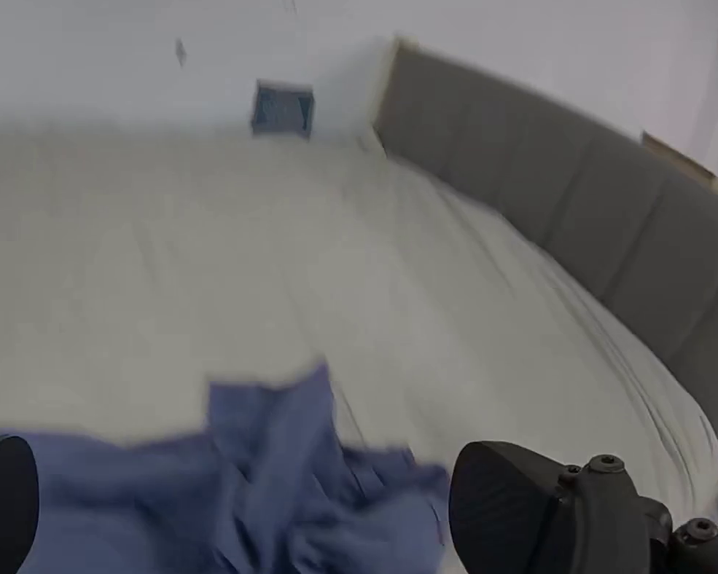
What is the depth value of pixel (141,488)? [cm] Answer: 25.1 cm
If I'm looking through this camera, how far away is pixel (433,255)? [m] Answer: 0.685 m
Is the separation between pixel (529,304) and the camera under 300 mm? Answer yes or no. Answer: no
